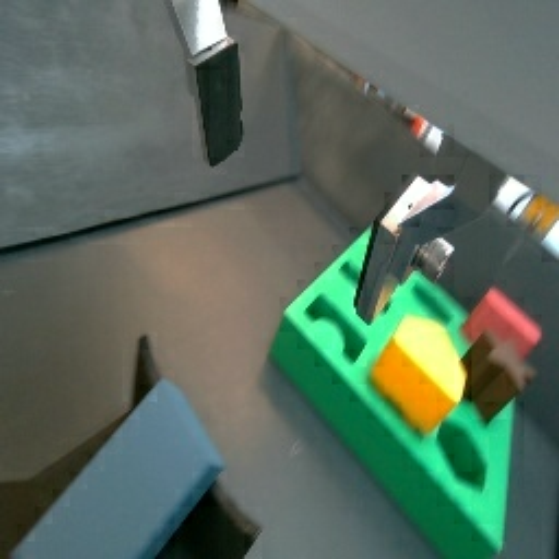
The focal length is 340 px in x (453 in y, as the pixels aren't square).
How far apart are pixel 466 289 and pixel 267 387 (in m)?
0.332

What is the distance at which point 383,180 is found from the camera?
0.549m

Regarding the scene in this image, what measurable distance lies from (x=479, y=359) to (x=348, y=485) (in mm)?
170

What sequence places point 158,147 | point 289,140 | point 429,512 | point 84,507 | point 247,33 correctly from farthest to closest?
point 289,140 > point 247,33 > point 158,147 > point 429,512 > point 84,507

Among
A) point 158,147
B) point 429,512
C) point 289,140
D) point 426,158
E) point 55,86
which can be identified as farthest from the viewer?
point 289,140

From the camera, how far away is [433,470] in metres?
0.288

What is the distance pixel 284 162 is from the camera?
23.38 inches

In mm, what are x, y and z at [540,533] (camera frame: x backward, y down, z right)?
(-358, 202, 282)

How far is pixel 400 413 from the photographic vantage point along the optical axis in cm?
31.1

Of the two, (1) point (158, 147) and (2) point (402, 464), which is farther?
(1) point (158, 147)

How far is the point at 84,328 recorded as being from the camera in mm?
301

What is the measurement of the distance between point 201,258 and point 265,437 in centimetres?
18.1

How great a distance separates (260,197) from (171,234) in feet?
0.563

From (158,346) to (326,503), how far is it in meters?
0.185

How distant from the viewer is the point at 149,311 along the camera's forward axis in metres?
0.338

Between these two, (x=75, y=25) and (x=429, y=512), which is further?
(x=75, y=25)

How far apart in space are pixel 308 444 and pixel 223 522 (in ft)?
0.436

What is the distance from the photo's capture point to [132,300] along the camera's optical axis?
0.338 meters

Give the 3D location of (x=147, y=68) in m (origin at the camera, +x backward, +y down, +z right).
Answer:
(-0.419, -0.196, -0.156)

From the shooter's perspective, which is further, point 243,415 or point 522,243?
point 522,243

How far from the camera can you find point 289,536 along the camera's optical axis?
0.266 m

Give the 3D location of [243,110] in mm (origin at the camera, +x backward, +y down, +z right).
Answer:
(-531, -198, -46)

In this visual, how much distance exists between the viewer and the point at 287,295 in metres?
0.428
